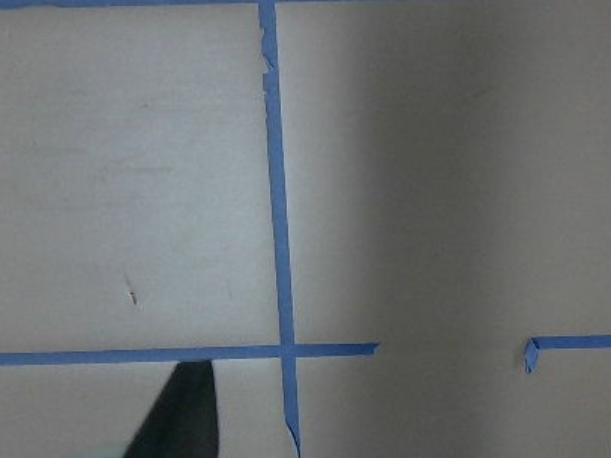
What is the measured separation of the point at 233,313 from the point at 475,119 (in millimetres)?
206

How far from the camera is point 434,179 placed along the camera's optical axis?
44.2 cm

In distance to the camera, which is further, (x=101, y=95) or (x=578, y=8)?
(x=101, y=95)

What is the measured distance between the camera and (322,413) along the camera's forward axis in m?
0.509

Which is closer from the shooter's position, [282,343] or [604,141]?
[604,141]

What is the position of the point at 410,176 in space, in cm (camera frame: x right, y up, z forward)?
(6.7, 3.3, 44.2)

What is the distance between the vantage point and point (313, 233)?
0.461 meters

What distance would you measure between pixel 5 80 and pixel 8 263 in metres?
0.121

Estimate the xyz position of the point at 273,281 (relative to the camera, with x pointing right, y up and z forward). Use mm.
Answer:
(-21, -35, 475)

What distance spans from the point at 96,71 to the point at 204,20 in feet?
0.240

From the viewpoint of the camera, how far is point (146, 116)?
440 millimetres

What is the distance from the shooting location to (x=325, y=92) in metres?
0.428

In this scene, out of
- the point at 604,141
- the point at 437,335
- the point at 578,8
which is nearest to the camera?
the point at 578,8

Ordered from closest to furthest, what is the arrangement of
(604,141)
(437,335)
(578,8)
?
(578,8), (604,141), (437,335)

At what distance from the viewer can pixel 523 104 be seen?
1.380ft

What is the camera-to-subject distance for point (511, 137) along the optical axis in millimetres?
428

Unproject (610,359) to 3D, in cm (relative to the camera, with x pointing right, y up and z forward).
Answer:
(21.3, -9.2, 47.7)

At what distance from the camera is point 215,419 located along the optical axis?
0.489 feet

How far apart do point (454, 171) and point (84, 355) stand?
282 mm

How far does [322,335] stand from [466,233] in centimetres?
12.1

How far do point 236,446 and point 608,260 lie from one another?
29.4 centimetres

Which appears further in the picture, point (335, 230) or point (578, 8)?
point (335, 230)

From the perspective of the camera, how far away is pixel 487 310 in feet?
1.544
